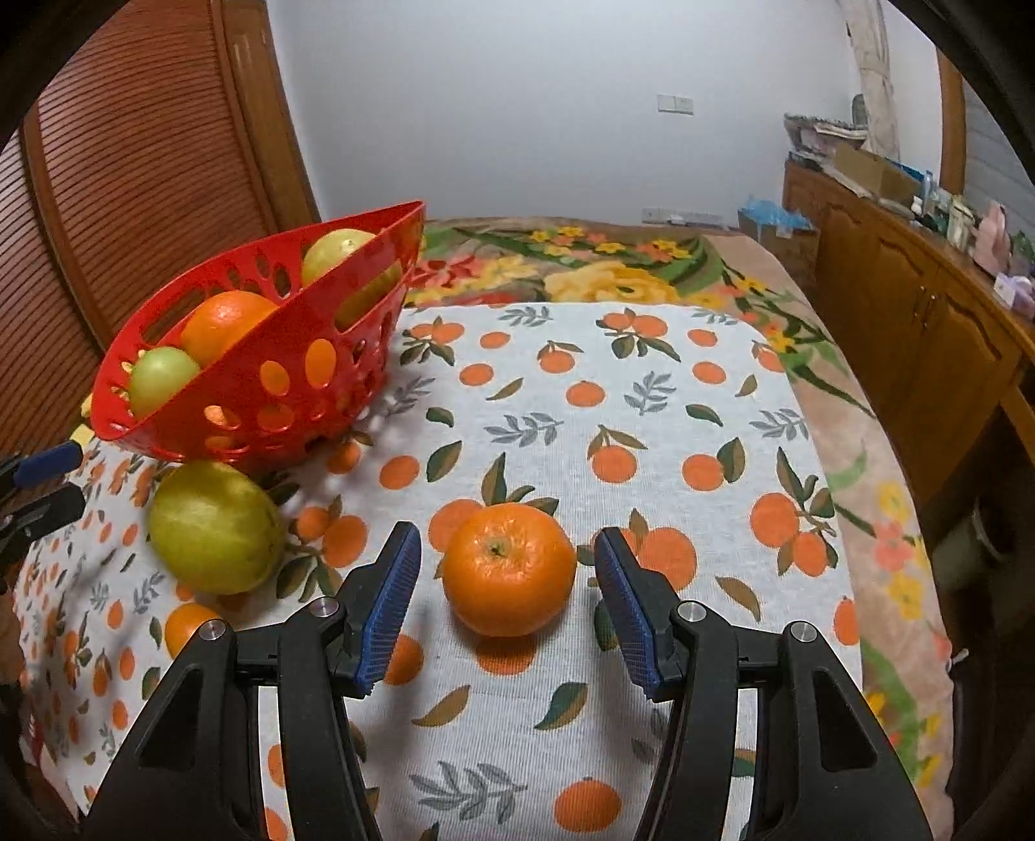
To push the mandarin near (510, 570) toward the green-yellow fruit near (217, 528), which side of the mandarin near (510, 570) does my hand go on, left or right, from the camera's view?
right
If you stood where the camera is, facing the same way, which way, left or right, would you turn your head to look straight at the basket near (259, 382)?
left
